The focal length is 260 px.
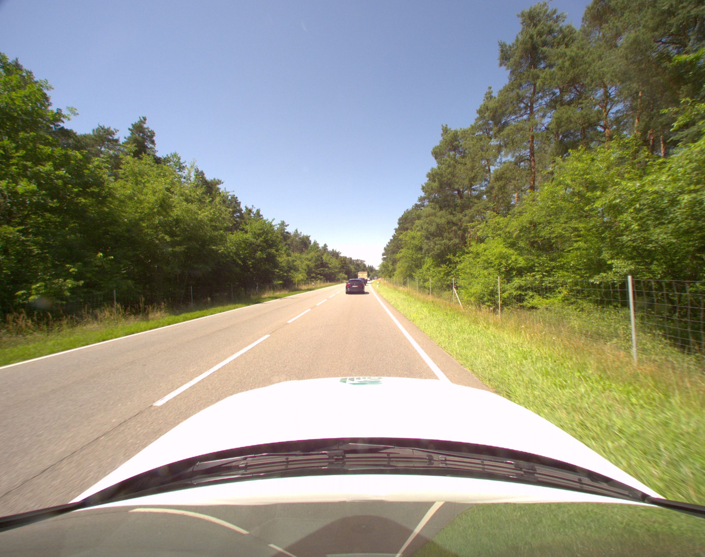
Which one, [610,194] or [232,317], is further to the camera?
[232,317]

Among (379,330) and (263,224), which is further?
(263,224)

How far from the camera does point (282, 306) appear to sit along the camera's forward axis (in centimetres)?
1476

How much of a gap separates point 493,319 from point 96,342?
422 inches

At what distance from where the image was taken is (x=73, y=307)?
35.8ft

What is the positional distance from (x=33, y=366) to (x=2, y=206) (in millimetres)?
9366

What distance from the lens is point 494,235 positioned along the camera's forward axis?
21.3 m

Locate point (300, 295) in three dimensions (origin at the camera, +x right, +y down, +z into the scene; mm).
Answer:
(-5375, 1715, 24820)

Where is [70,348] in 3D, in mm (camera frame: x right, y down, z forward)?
(-6787, 1665, 6247)

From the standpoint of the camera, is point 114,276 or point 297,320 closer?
point 297,320

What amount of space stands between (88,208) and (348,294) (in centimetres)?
1811

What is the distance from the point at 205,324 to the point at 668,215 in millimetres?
12711

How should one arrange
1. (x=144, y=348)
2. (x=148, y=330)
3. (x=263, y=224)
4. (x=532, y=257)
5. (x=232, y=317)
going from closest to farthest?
(x=144, y=348), (x=148, y=330), (x=232, y=317), (x=532, y=257), (x=263, y=224)

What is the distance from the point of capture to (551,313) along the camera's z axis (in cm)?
1118

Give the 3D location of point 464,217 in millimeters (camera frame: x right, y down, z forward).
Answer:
(10926, -5977, 26778)

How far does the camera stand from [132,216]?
49.5 feet

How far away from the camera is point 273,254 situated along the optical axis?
112 ft

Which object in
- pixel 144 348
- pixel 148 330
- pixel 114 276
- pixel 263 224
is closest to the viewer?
pixel 144 348

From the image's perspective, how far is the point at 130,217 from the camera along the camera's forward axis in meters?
15.5

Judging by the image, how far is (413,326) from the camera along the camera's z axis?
8151 mm

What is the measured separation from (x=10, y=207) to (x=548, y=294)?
936 inches

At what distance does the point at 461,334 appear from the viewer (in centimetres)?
627

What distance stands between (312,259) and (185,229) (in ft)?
203
